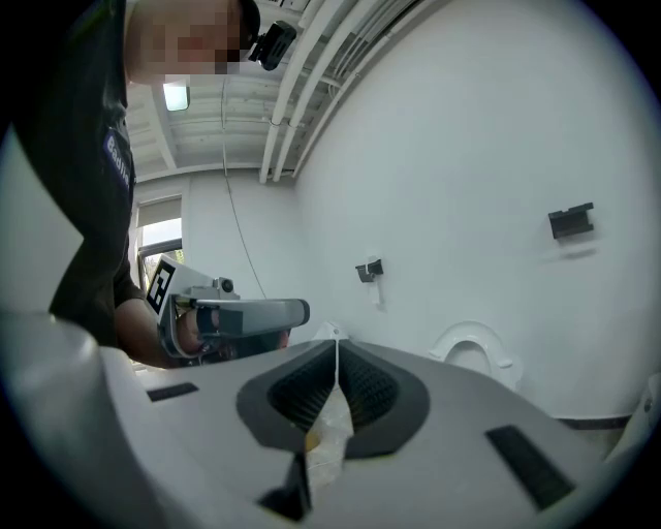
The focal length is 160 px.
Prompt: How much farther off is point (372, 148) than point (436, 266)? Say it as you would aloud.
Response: seven inches

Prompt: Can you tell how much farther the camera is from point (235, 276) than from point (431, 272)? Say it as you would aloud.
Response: thirty-two inches

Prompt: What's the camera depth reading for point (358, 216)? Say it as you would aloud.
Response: forty-six inches

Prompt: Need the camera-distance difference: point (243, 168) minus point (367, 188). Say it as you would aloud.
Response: thirty-one inches

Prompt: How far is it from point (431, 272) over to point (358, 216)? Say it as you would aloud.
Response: twenty-six inches

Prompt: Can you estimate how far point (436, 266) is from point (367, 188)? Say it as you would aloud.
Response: twenty-seven inches

